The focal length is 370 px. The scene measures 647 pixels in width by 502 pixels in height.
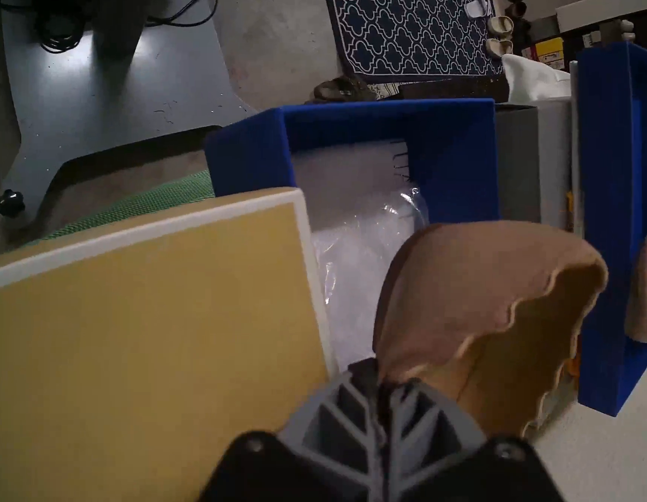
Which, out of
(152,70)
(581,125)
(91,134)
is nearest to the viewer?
(581,125)

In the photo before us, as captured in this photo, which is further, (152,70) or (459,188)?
(152,70)

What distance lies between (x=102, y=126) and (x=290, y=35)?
0.68 meters

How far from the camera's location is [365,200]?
0.27 m

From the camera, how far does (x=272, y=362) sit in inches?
5.35

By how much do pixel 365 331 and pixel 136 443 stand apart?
0.582 ft

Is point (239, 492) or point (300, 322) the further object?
point (300, 322)

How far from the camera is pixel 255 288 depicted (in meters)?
0.13

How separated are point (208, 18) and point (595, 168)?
108.1 centimetres

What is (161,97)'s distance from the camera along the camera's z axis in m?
0.94

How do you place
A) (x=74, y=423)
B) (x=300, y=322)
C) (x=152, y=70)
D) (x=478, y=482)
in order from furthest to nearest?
(x=152, y=70)
(x=300, y=322)
(x=74, y=423)
(x=478, y=482)

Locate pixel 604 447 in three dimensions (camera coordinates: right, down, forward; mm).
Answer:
(293, 207, 305)

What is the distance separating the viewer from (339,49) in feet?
4.32

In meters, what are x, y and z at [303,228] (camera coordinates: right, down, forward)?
(-0.008, -0.009, 0.137)

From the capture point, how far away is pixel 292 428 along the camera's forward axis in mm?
86

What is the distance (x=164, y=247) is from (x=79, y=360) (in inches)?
1.56

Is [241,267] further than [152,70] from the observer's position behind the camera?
No

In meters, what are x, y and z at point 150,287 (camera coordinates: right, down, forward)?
(-0.051, 0.010, 0.109)

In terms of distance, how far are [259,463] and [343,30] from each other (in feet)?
4.98

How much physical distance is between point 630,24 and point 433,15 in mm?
1043

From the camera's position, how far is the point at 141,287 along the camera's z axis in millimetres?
108

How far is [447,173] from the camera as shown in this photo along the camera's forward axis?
0.850ft

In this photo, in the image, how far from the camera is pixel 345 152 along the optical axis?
25.4 cm
